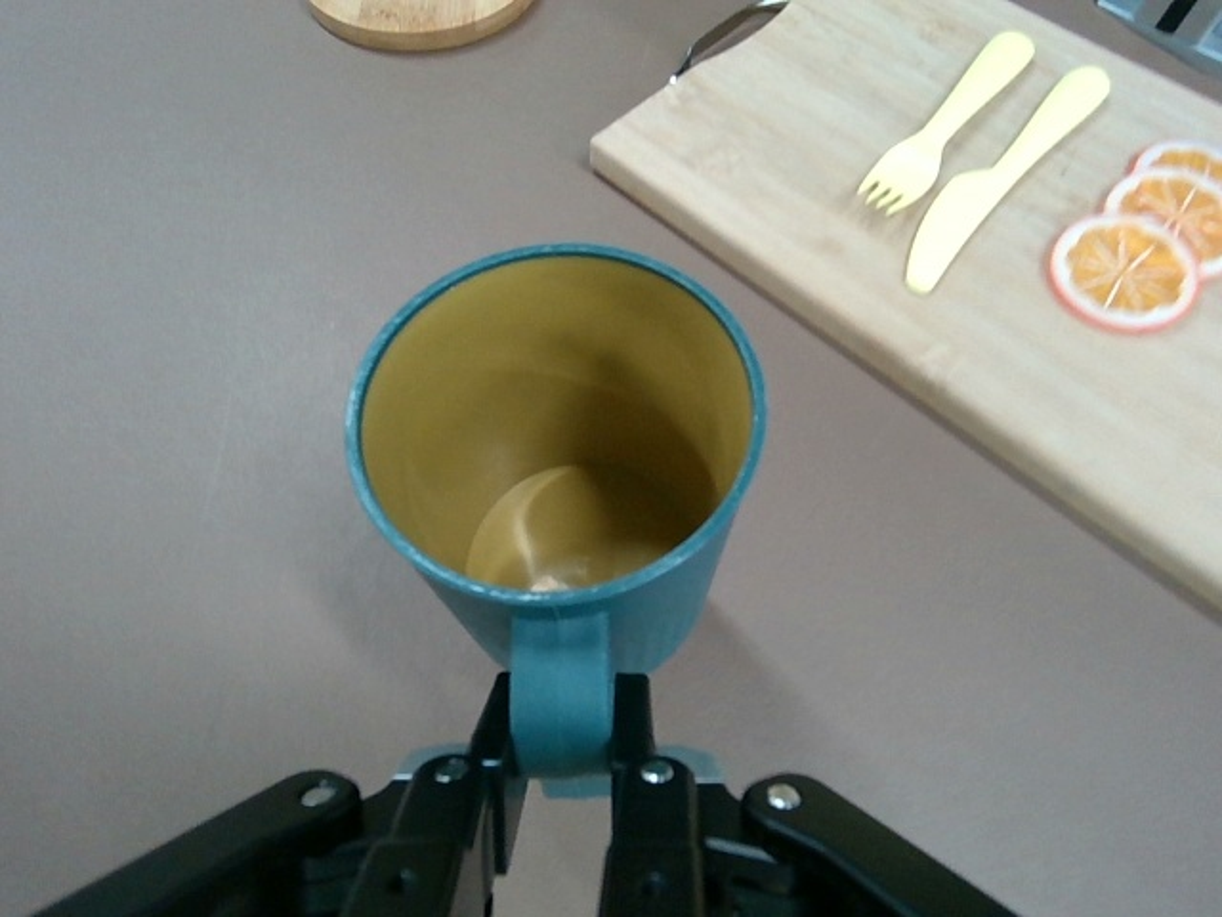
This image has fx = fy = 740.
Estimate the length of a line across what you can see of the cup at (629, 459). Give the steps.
Physical size: about 7.6 cm
Edge pixels: (429, 581), (762, 380)
Apparent size = sqrt((762 - 429)^2 + (581 - 380)^2) = 389 px
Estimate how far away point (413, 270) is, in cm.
33.1
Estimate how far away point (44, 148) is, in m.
0.362
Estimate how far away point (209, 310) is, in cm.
31.9
